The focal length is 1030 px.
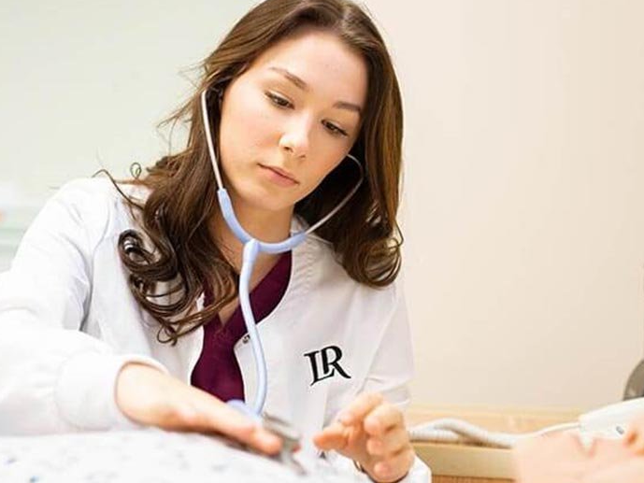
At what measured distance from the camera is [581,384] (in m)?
2.04

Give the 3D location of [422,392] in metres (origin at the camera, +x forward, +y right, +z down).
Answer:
(2.09, 0.20, 0.31)

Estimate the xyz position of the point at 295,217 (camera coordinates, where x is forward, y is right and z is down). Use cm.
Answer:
(162, -4, -4)

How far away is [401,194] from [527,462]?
107 cm

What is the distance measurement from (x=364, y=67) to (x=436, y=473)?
1.98 feet

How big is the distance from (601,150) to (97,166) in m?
1.12

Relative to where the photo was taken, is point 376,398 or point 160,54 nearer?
point 376,398

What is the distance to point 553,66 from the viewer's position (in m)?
2.01

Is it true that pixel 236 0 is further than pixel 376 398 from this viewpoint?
Yes

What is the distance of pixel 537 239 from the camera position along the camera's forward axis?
2.02m

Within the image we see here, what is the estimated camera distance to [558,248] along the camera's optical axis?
202 centimetres

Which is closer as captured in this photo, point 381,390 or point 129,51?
point 381,390

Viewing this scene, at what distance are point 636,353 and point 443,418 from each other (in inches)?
18.9

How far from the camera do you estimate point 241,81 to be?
56.4 inches

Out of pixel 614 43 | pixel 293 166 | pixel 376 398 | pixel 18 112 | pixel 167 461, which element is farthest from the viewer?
pixel 18 112

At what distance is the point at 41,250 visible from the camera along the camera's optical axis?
129cm

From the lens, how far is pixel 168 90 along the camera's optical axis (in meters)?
2.33

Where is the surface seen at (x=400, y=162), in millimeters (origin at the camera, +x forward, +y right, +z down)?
(1568, 120, -121)

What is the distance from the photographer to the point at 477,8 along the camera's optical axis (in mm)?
2025

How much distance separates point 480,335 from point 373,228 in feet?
1.87

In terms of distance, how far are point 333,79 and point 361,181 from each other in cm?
23

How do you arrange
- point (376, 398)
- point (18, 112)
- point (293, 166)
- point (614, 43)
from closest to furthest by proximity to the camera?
point (376, 398)
point (293, 166)
point (614, 43)
point (18, 112)

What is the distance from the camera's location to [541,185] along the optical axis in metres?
2.02
